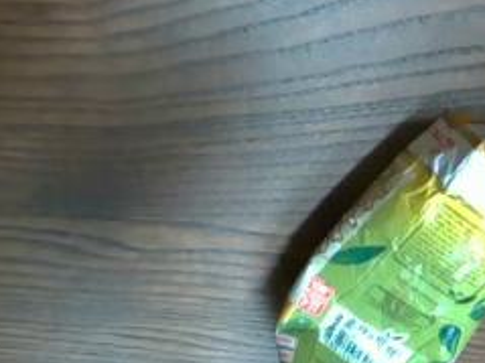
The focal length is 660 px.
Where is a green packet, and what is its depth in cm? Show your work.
Position in the image: (410, 268)
Edges: (340, 224), (479, 322)
Size in pixels = √((479 − 340)² + (322 − 224)²) = 170 px
Actual size ≈ 6.4 cm
Depth = focal length × actual size / size in pixels = 660 × 6.4 / 170 = 24.8 cm
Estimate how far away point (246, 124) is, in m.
0.272
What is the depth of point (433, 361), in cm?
25.7
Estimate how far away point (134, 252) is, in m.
0.291
